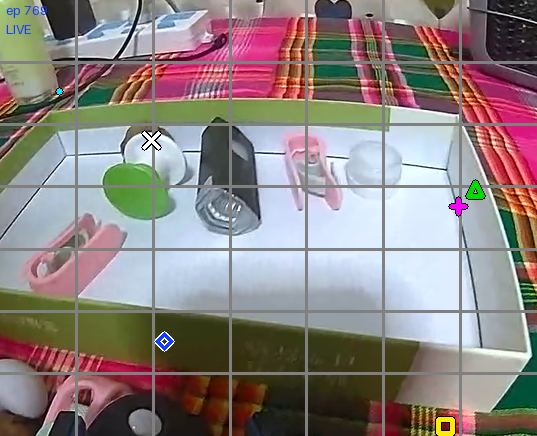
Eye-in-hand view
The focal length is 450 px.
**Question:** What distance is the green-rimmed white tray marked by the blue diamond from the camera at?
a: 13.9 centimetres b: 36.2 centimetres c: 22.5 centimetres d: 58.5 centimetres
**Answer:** a

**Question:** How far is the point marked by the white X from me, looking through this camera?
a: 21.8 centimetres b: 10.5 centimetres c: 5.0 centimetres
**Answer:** a

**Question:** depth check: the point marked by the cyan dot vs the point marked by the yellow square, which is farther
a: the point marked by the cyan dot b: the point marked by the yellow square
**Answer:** a

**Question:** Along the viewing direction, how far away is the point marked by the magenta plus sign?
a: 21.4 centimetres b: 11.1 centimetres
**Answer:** a

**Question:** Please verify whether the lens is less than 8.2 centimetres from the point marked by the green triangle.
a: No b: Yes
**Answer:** a

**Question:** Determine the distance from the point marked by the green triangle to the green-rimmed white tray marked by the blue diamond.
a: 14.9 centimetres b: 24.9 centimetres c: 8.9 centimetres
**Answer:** a

